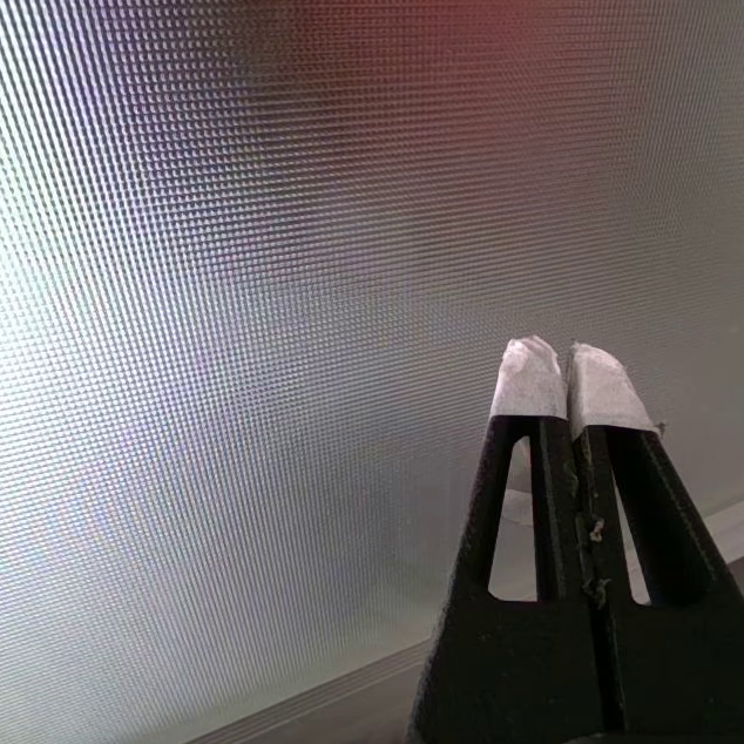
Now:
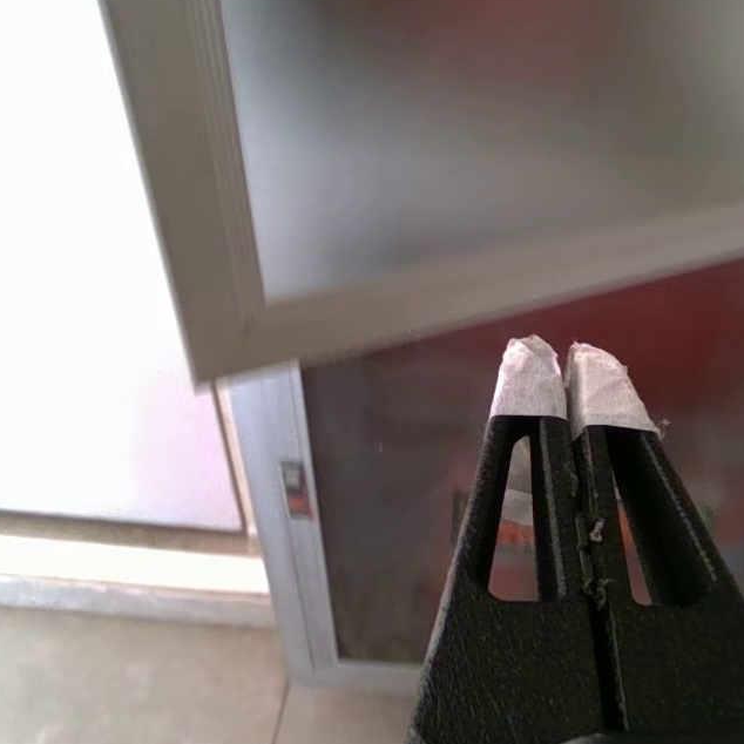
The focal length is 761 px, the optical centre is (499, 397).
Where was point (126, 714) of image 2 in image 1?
out of view
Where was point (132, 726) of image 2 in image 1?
out of view
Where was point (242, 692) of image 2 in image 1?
out of view
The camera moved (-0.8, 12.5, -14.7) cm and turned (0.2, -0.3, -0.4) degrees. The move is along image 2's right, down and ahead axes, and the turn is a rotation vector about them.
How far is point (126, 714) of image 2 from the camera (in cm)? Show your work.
In image 1: out of view, so can't triangulate
Depth by eye ≈ 117.6 cm
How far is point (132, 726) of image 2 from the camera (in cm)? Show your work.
In image 1: out of view, so can't triangulate
Depth by eye ≈ 116.4 cm
